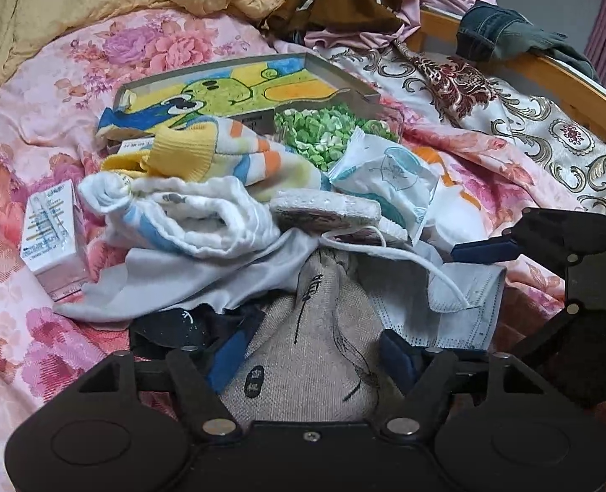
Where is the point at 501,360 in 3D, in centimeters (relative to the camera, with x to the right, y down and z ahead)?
(6.3, 3.5, 8.0)

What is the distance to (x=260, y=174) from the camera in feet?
0.613

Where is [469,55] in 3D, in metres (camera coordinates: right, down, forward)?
(0.302, -0.359, 0.442)

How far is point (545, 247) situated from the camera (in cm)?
15.9

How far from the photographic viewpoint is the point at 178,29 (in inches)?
20.97

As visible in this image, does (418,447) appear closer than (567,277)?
Yes

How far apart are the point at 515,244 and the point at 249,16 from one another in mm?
753

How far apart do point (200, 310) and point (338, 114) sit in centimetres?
26.4

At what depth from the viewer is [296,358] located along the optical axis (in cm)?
13.4

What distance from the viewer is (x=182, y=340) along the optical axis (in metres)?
0.141

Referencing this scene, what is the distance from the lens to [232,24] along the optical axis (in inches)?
23.53

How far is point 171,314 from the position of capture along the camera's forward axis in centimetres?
15.1

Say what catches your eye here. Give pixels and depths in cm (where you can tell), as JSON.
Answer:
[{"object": "white cloth", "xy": [191, 219], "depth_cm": 15.6}, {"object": "sealed packet", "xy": [387, 181], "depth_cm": 21.5}, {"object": "tan quilt", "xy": [98, 5]}, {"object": "striped sock", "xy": [233, 156], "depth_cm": 16.7}, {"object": "small carton", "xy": [52, 240], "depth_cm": 18.0}, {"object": "beige drawstring pouch", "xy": [308, 349], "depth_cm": 13.6}]

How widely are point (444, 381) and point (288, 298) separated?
10.6 cm

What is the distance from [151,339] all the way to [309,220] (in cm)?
10.8

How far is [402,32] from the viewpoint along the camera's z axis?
1.804 ft

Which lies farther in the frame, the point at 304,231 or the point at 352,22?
the point at 352,22

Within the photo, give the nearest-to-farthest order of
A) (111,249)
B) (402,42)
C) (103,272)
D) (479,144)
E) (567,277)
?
(567,277), (103,272), (111,249), (479,144), (402,42)
